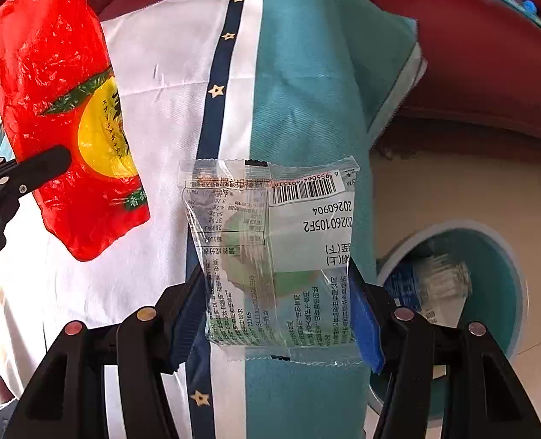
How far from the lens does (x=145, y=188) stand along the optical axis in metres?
0.216

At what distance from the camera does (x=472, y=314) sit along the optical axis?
283 millimetres

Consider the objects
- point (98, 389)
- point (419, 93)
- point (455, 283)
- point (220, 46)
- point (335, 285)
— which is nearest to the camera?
point (98, 389)

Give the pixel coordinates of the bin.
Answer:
(511,264)

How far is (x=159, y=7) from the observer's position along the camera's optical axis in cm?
29.5

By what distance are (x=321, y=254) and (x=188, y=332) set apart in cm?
5.5

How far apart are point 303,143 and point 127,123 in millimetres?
187

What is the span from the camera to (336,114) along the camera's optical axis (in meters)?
0.204

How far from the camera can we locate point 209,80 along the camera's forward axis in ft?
0.761

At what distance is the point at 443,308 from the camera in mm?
288

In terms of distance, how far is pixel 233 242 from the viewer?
10.3 centimetres

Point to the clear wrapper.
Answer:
[276, 256]

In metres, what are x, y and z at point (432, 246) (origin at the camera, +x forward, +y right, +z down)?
(0.269, 0.191, 0.036)

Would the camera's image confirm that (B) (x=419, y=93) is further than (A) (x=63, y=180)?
Yes

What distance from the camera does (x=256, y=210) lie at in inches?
4.10

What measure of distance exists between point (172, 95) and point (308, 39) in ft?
0.509

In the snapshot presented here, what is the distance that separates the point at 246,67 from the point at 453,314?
395 mm

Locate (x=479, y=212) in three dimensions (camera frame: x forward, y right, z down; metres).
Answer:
(0.608, 0.628, -0.007)

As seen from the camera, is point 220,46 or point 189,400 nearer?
point 189,400
